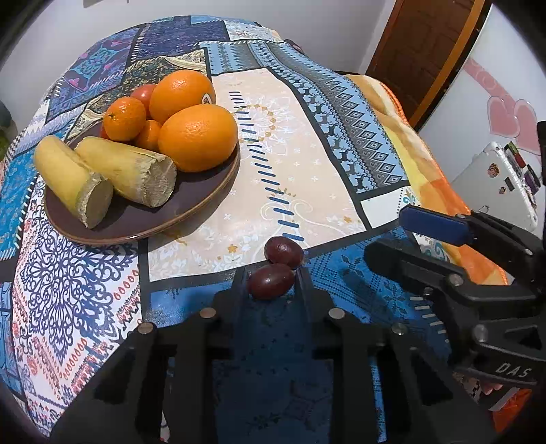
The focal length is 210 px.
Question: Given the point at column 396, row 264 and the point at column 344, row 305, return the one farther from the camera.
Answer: point at column 344, row 305

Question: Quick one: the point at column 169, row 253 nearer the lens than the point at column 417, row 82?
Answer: Yes.

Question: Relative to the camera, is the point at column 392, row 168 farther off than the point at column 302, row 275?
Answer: Yes.

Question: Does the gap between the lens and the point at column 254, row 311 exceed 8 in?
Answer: No.

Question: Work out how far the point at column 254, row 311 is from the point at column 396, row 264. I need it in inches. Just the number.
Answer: 3.2

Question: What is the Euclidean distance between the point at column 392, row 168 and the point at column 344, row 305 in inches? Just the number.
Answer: 5.8

